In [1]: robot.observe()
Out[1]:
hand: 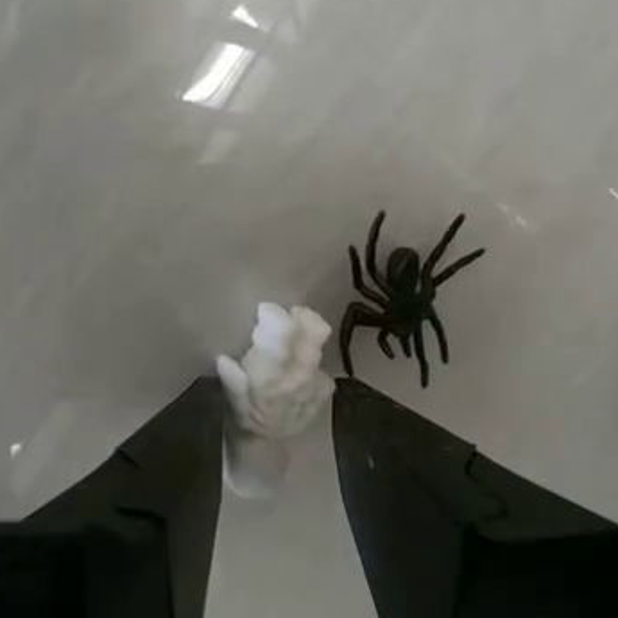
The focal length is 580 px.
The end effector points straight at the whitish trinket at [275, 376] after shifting 0 centimeters left and 1 centimeter up.
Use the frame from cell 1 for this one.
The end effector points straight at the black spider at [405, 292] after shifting 2 centimeters right and 2 centimeters up.
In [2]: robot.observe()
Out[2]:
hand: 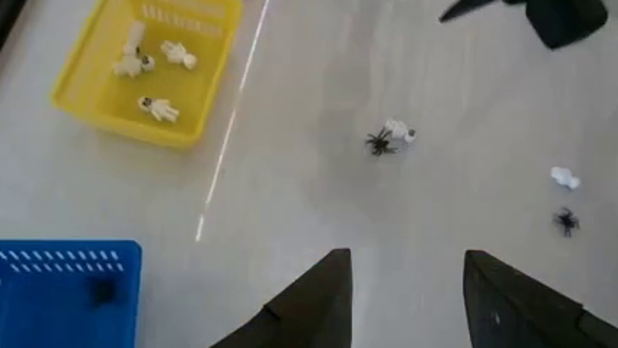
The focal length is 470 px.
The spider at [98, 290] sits 34 centimeters from the gripper's fingertips.
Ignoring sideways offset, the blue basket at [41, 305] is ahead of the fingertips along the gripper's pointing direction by 20 centimeters.
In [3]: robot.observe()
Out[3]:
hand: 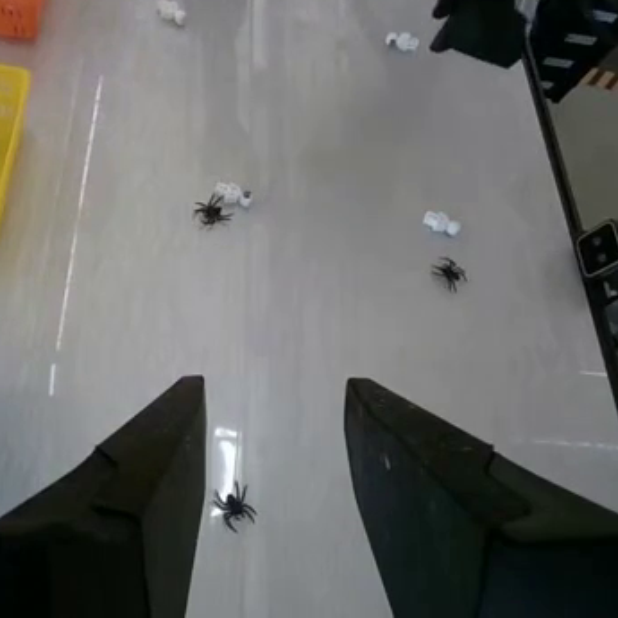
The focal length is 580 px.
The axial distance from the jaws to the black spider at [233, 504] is 25 centimeters.
